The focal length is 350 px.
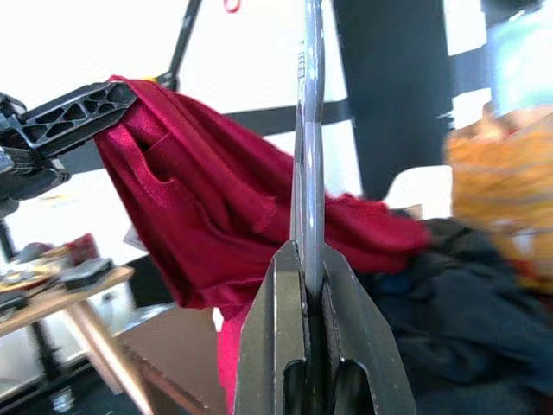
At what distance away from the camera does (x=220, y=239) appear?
0.896 ft

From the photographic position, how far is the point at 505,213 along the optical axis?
0.484 m

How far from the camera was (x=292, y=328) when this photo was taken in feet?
0.223

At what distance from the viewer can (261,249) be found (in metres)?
0.282

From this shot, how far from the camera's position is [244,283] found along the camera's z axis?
30.1cm

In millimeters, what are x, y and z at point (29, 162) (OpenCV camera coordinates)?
(-156, -24, 216)

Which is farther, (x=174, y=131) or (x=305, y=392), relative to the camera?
(x=174, y=131)

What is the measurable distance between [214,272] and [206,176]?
86mm

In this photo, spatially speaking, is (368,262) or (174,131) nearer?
(174,131)

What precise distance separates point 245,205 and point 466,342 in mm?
234

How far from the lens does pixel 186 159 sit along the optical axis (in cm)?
24.8

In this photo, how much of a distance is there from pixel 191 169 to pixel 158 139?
0.100 ft

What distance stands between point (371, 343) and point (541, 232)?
0.529 meters

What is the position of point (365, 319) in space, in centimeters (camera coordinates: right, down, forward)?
(1.8, 2.4, 7.0)

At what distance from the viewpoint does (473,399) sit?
29.3 centimetres

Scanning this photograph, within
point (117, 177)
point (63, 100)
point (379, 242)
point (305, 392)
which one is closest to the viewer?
point (305, 392)

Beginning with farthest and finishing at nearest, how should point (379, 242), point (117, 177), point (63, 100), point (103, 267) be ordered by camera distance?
point (103, 267)
point (379, 242)
point (117, 177)
point (63, 100)

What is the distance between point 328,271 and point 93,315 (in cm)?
118.0

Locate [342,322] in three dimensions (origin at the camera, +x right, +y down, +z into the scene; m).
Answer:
(0.013, 0.024, 0.069)

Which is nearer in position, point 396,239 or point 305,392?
point 305,392

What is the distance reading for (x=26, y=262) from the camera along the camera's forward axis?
3.116ft

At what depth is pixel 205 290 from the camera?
301 millimetres

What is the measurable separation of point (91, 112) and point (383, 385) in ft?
0.775
